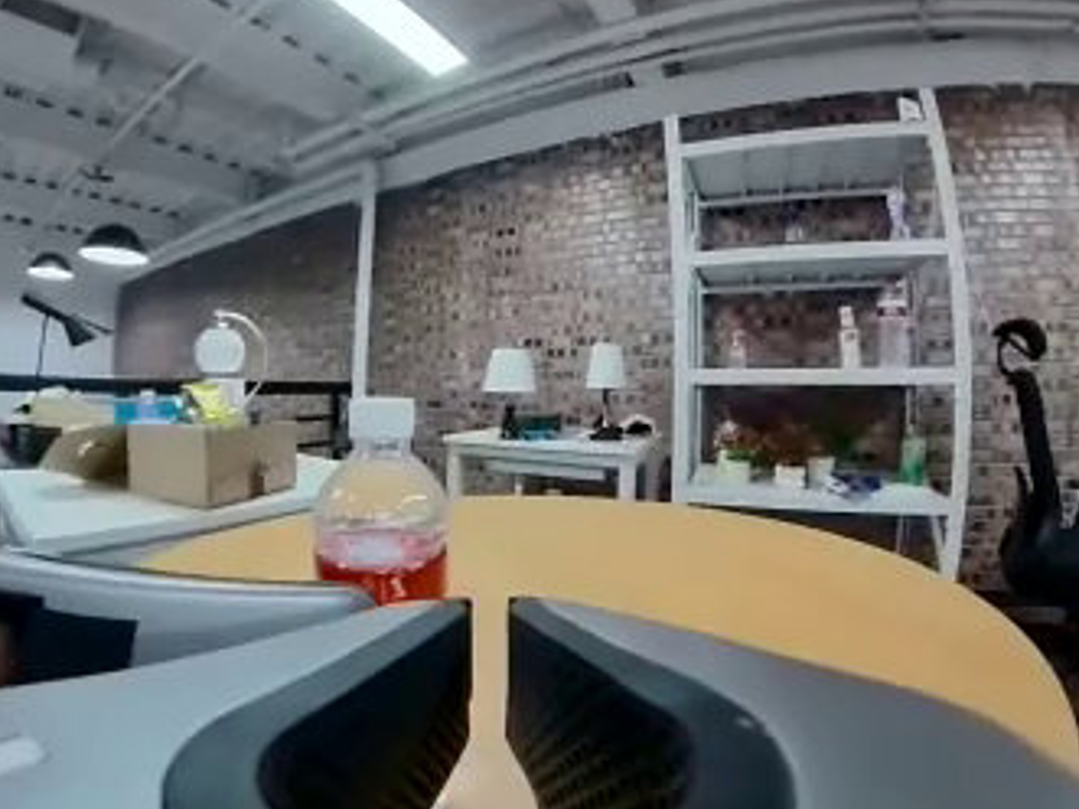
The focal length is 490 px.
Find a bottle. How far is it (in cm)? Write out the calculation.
Pixel: (376, 520)
Edges: (317, 500), (444, 500)
Span in pixels = 444 − 317 = 127 px
Actual span ≈ 5.8 cm
Distance = focal length × actual span / span in pixels = 490 × 5.8 / 127 = 22.4 cm
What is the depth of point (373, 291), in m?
3.405
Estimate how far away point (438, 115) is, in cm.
279.6
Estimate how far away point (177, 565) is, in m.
0.564
